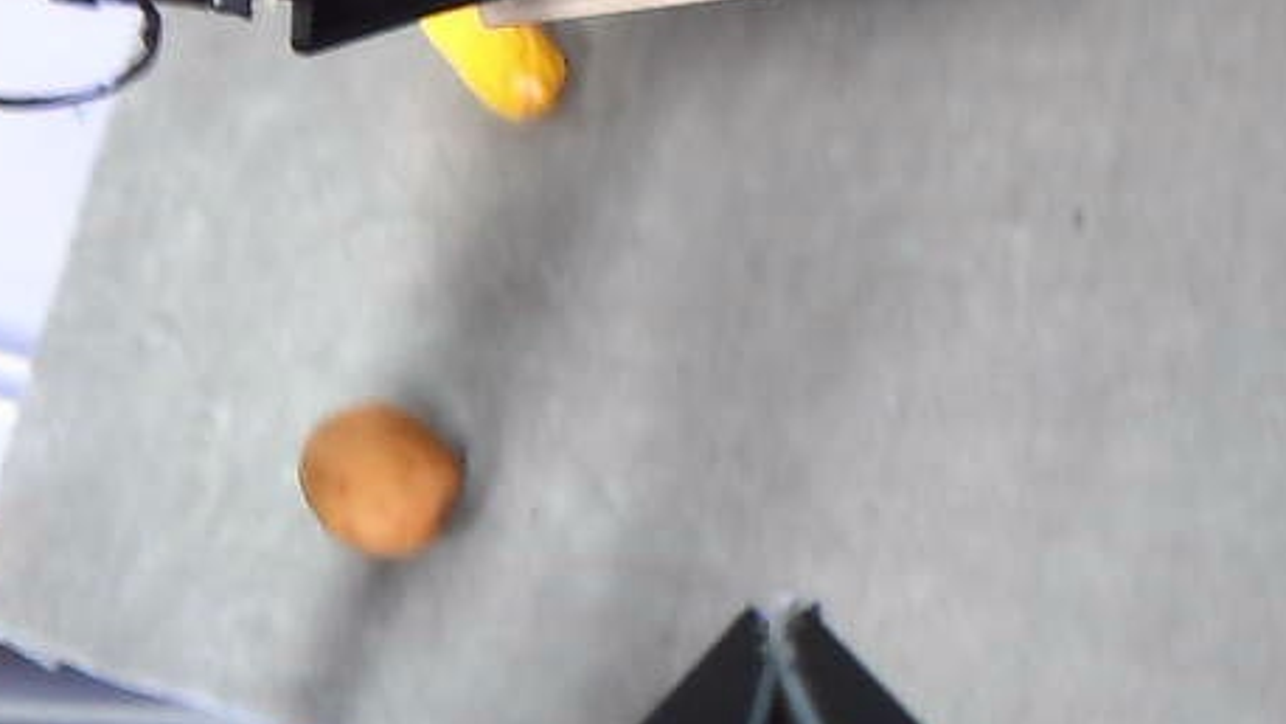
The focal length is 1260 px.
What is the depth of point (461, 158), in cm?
66.3
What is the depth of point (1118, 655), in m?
0.404
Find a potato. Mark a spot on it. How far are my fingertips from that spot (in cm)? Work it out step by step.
Where the fingertips would meet: at (788, 635), depth ≈ 13.4 cm
Potato: at (383, 478), depth ≈ 56.1 cm
Ahead = object depth − fingertip depth = 56.1 − 13.4 = 42.7 cm
Right of the fingertips ≈ -17.9 cm
Down from the fingertips ≈ 1.3 cm
Straight-line distance = √(ahead² + right² + down²) = √(42.7² + (-17.9)² + 1.3²) = 46.3 cm
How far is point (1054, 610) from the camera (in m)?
0.420
